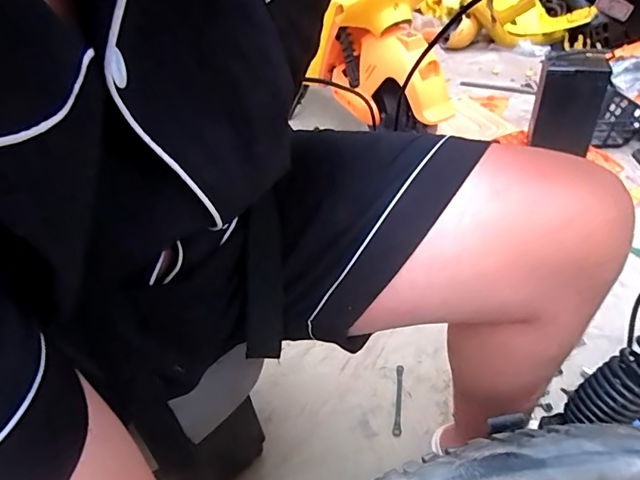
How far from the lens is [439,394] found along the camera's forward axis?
805 mm

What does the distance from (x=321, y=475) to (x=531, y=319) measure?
1.591ft

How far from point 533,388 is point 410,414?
336 millimetres

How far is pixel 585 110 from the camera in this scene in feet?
3.740

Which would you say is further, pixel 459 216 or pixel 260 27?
pixel 459 216

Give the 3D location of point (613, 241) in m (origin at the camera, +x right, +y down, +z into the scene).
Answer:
(0.231, 0.001, 0.352)

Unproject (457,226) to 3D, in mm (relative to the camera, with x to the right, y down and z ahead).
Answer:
(107, -10, 349)

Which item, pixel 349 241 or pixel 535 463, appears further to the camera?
pixel 349 241

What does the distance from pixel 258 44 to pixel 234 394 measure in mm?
370

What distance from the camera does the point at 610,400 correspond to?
39.4cm

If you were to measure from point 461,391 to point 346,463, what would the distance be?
0.284 meters

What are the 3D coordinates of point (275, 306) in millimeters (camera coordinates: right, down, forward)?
(-38, 57, 389)

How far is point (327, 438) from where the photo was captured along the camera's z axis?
0.763 meters

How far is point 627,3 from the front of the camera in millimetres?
296

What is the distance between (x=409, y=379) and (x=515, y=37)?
2.118 m

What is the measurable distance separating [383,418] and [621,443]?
53.1cm

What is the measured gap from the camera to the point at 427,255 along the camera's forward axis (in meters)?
0.366

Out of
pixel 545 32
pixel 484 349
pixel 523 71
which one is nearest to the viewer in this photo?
pixel 484 349

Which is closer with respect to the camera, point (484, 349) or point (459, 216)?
point (459, 216)

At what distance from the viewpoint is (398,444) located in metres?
0.741

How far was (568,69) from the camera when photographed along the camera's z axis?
3.798 feet

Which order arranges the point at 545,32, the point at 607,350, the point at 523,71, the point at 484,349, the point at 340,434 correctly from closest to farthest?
the point at 484,349 < the point at 340,434 < the point at 607,350 < the point at 523,71 < the point at 545,32

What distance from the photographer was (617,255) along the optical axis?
1.195 ft
